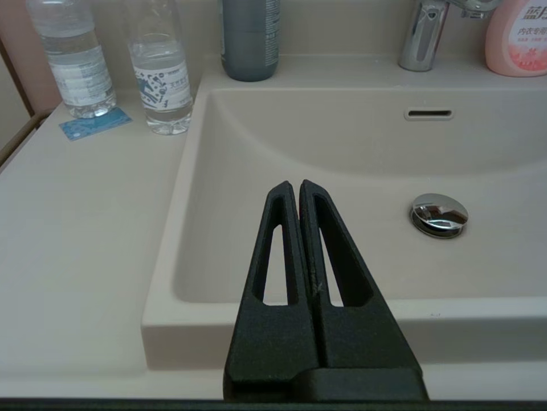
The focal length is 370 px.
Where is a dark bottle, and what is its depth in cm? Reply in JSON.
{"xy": [261, 39], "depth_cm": 44.1}
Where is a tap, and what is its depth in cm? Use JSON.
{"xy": [423, 53], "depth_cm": 48.3}
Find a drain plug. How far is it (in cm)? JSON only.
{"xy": [438, 216], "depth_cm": 44.6}
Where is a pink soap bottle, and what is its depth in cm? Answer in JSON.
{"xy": [534, 27], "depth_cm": 44.7}
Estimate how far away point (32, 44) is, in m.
0.533
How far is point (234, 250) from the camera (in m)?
0.355
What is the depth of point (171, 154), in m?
0.441
